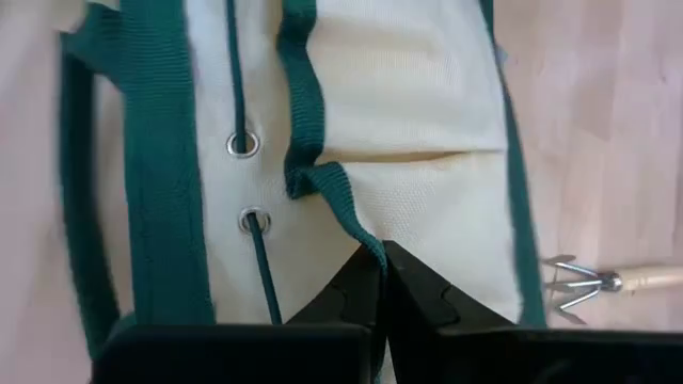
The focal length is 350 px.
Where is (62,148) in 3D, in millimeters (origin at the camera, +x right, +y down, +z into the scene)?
(-120, -20, 146)

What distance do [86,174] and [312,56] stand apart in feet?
0.387

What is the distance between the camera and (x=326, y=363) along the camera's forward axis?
0.117 ft

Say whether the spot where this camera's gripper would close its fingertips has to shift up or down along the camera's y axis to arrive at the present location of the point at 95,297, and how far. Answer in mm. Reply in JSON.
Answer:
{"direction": "down", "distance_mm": 24}

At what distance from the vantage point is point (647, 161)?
297mm

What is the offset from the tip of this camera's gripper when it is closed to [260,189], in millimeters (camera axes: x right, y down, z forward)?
(-51, -22, 59)

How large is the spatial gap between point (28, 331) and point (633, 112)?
0.427 meters

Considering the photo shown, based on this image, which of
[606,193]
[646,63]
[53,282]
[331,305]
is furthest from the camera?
[646,63]

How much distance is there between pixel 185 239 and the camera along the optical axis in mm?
157

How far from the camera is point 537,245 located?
239 mm

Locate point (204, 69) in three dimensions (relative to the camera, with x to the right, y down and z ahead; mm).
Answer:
(-69, -62, 169)

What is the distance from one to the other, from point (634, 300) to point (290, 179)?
0.294 meters

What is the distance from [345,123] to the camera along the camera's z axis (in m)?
0.169

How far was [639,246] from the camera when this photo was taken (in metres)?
0.283

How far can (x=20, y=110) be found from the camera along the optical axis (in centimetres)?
14.2

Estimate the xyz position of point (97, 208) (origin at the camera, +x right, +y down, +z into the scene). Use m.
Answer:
(-0.111, 0.006, 0.153)

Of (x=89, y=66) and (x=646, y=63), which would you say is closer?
(x=89, y=66)

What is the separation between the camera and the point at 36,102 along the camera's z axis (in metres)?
0.144

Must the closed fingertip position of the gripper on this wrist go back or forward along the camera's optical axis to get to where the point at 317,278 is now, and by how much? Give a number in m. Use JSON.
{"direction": "forward", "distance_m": 0.060}

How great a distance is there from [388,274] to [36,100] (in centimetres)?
16.3

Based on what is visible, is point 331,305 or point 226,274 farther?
point 226,274

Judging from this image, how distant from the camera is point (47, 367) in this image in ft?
0.450

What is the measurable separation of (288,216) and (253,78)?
0.072m

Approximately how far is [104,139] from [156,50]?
0.048 meters

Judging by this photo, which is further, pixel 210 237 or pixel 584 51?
pixel 584 51

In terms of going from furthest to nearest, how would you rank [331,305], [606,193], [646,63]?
[646,63]
[606,193]
[331,305]

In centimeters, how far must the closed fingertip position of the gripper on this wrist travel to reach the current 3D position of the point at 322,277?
6.8
